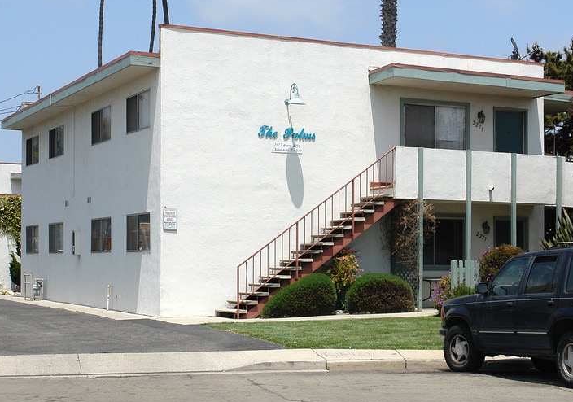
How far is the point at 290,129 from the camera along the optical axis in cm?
2330

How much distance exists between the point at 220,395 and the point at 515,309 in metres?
4.28

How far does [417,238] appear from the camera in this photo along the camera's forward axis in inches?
931

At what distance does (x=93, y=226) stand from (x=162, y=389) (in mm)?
14851

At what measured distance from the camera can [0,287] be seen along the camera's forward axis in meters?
36.4

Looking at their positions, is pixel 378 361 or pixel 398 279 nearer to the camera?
pixel 378 361

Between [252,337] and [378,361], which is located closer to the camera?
[378,361]

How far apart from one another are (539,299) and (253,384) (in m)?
3.95

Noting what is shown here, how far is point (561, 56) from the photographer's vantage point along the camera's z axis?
4059 centimetres

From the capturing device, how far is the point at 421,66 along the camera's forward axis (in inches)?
977

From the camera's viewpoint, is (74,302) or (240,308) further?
(74,302)

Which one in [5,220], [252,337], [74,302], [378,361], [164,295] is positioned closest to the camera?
[378,361]

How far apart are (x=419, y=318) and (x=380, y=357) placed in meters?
6.42

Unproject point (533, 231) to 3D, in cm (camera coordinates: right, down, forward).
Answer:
(694, 85, 2648)

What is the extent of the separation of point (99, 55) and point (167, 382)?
42.0 meters

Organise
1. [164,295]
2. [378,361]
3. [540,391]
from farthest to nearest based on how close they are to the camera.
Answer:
[164,295]
[378,361]
[540,391]

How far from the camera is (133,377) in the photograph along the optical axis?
1333cm

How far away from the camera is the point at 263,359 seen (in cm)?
1443

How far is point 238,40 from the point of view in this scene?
22.8 metres

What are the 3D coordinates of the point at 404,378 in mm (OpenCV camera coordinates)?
(1655, 2488, 13188)

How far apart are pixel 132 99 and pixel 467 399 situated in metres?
14.7

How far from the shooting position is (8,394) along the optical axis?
1139 cm

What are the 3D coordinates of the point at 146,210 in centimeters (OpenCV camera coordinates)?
(-340, 23, 2258)
